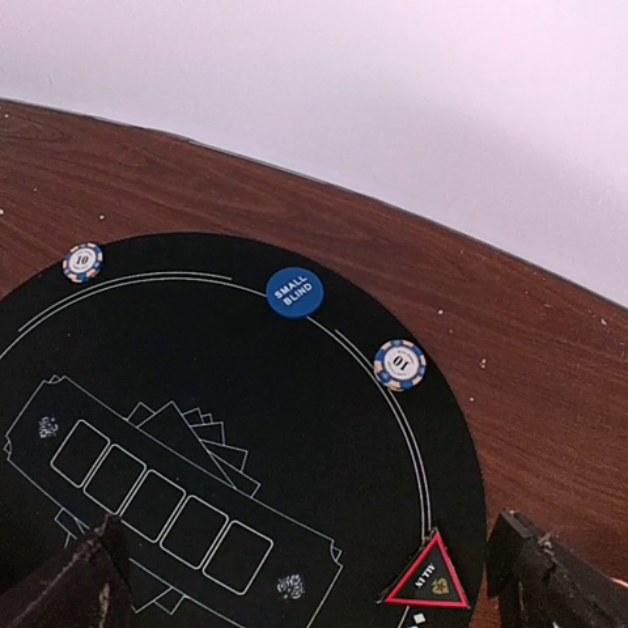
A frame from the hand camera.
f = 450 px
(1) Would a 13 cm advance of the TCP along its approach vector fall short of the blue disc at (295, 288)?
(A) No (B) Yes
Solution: B
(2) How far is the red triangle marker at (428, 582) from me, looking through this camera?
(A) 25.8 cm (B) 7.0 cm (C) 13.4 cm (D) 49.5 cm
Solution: A
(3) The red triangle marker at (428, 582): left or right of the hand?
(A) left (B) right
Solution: B
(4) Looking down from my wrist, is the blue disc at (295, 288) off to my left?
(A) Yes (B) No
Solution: A
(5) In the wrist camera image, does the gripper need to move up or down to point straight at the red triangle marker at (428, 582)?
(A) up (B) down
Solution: B
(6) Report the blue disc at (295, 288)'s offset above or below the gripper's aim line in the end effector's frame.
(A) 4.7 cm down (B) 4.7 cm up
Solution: A
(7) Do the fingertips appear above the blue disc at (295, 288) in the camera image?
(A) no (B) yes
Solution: A
